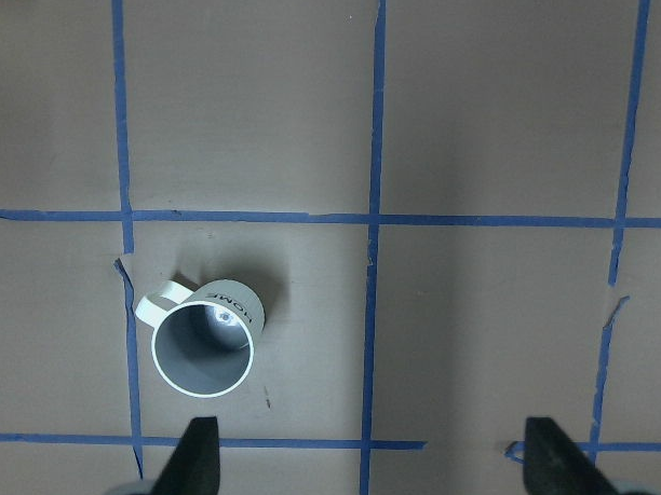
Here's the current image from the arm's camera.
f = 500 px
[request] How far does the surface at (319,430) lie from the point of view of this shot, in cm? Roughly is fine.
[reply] 52 centimetres
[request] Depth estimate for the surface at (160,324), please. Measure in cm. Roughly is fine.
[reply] 41 centimetres
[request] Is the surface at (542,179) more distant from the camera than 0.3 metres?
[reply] yes
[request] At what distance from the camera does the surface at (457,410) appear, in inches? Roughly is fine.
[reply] 21 inches
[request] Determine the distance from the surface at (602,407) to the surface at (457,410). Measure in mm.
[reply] 152 millimetres
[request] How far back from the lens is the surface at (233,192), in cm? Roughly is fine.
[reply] 48 centimetres
